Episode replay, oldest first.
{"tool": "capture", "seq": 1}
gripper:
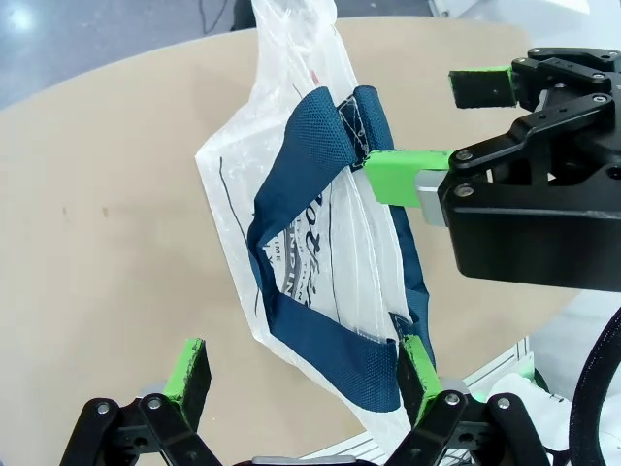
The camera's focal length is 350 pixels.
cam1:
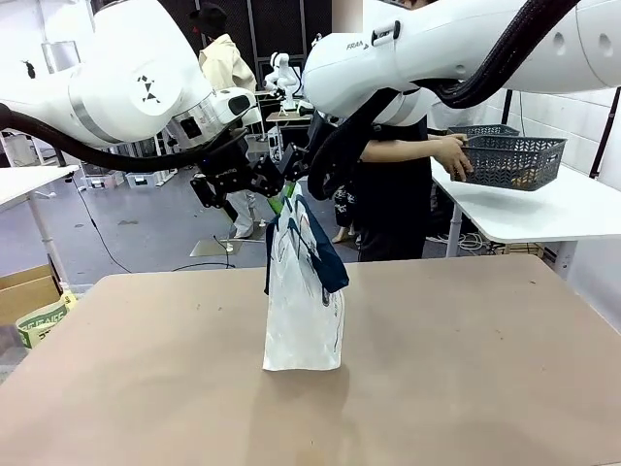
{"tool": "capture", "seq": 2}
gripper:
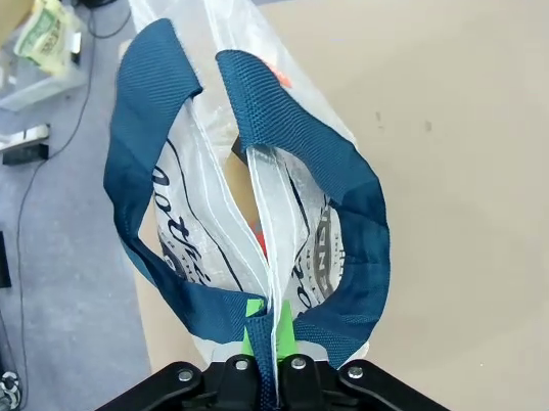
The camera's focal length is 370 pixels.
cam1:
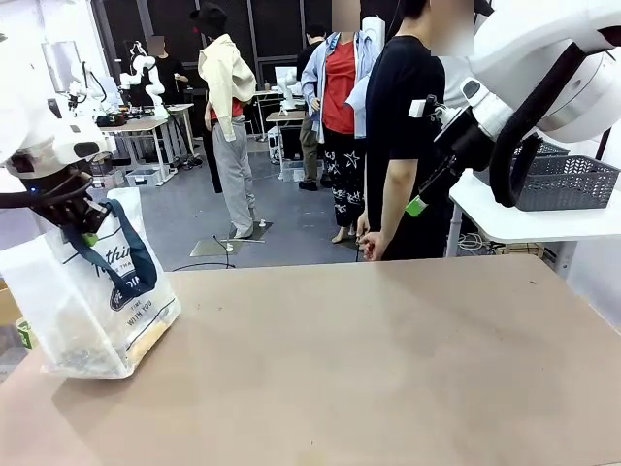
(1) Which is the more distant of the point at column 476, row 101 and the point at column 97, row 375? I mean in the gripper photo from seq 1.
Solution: point at column 97, row 375
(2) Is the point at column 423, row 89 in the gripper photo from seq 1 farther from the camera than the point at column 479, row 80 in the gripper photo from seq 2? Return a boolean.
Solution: true
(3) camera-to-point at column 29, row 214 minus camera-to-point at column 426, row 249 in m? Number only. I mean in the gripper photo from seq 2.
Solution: 0.905
